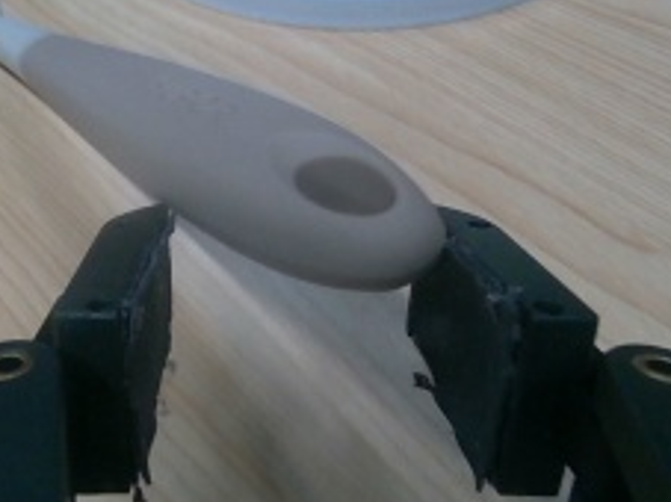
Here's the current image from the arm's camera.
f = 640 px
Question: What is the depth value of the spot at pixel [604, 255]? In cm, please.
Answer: Approximately 16.2cm

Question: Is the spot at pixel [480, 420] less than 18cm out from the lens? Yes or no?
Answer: Yes

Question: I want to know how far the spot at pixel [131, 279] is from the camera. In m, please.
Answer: Approximately 0.079m

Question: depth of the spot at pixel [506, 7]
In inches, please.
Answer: Approximately 8.4in

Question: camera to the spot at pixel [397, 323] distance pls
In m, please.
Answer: Approximately 0.148m

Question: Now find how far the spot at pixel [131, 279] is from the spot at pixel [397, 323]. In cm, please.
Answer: Approximately 8.0cm

